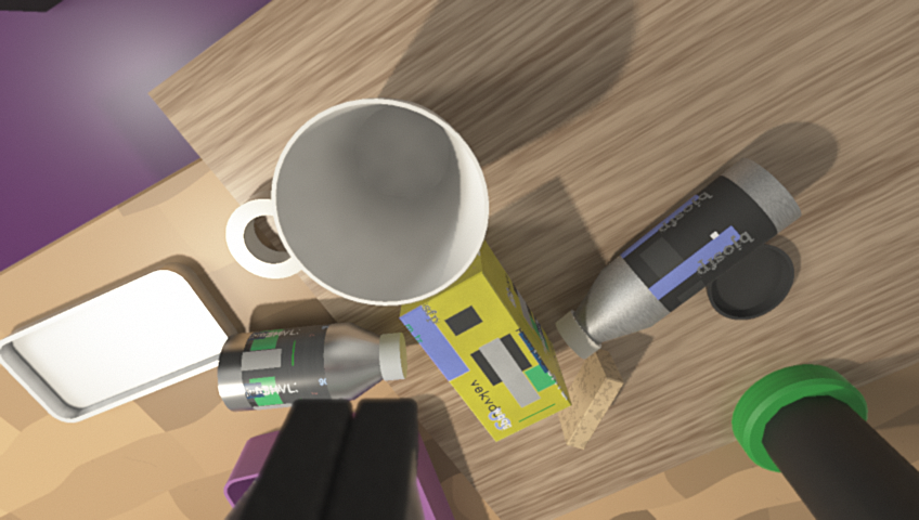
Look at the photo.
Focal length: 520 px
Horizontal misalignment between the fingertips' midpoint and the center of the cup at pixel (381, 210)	0.010 m
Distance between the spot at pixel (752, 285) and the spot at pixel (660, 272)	0.097 m
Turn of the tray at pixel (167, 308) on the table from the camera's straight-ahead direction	69°
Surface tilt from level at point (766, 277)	0°
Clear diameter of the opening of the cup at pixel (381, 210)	0.085 m
